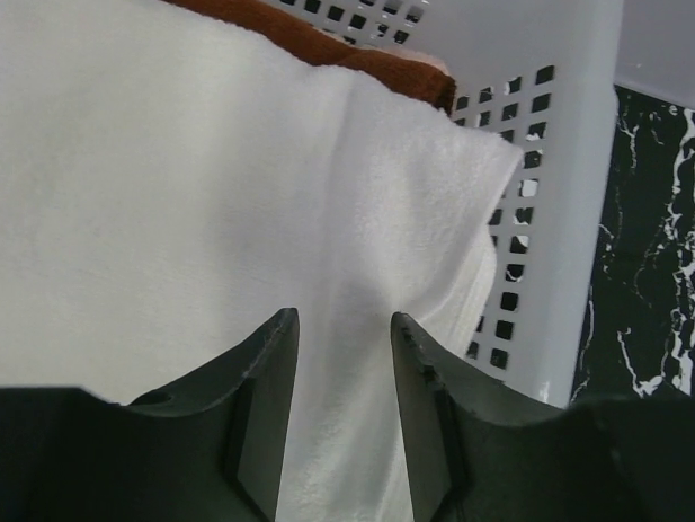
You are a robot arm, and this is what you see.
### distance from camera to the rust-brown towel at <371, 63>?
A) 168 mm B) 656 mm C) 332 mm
A

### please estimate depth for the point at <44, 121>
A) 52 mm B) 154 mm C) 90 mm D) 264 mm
B

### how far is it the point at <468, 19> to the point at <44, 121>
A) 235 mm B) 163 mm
B

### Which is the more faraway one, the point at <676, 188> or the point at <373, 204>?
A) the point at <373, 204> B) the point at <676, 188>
B

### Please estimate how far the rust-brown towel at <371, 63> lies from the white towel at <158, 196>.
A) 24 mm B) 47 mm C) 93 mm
C

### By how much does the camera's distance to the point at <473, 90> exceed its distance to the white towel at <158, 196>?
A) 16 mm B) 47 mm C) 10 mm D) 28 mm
D

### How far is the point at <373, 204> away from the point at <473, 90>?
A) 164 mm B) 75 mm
B

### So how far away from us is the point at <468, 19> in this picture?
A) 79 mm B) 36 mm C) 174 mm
C

